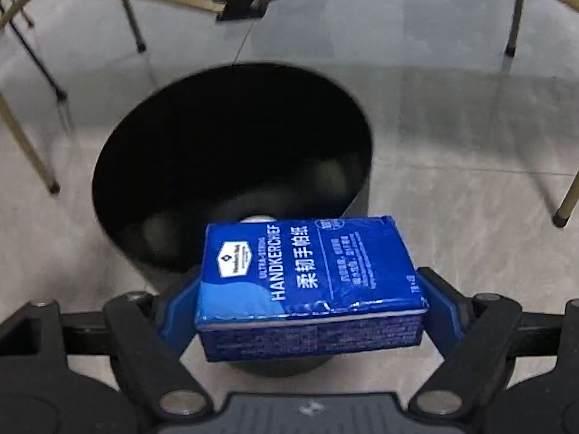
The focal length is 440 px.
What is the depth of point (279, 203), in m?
0.513
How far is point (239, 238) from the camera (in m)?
0.138
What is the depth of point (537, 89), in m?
0.749
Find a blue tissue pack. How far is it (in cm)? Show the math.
Location: (283, 287)
Edges: (199, 294), (418, 283)
Apparent size = sqrt((418 - 199)^2 + (294 - 283)^2) = 219 px
True size ≈ 6.3 cm
Depth = focal length * true size / apparent size = 440 * 6.3 / 219 = 12.7 cm
